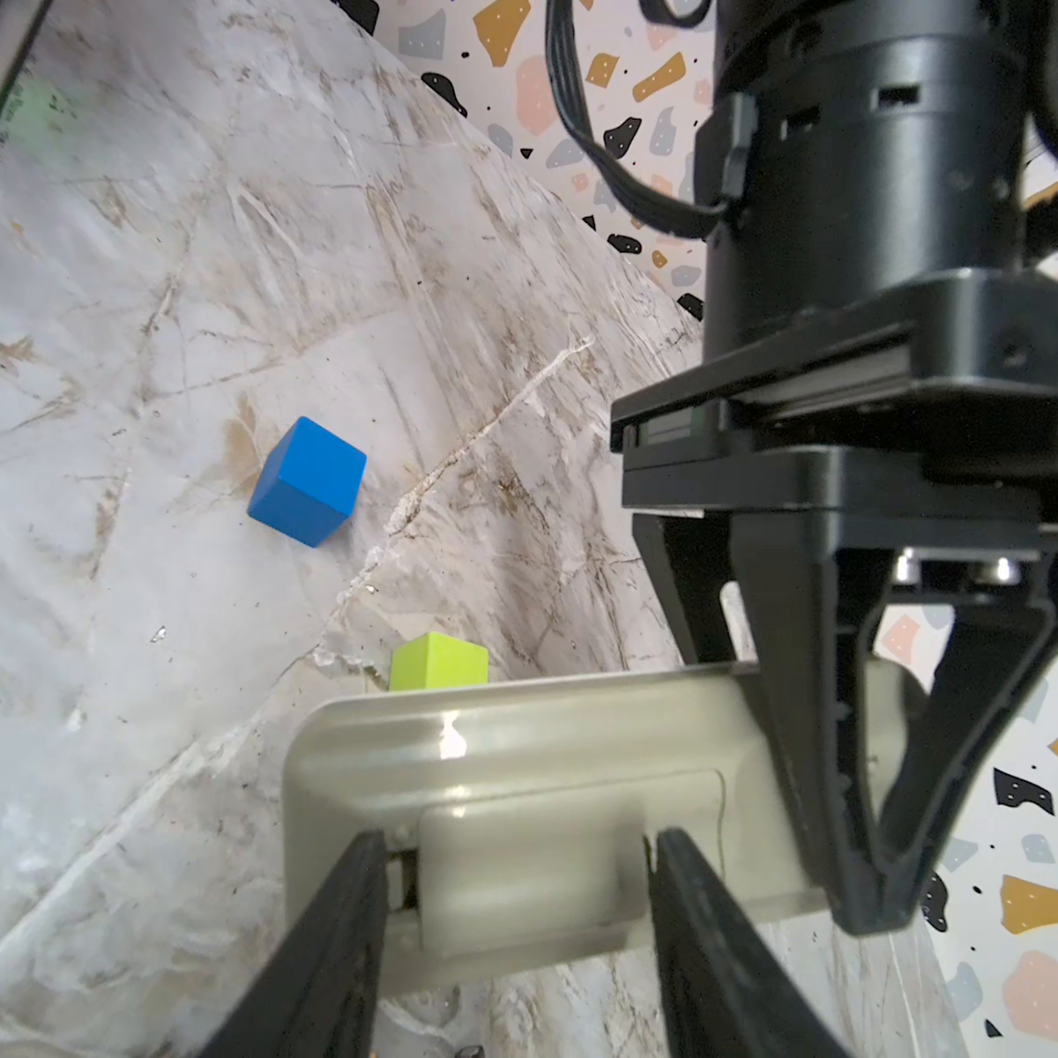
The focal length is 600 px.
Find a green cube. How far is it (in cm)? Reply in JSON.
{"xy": [439, 663], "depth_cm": 22.7}
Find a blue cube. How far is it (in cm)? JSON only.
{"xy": [316, 468], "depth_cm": 22.1}
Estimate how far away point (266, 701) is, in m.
0.207
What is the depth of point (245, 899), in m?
0.180
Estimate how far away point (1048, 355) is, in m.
0.073
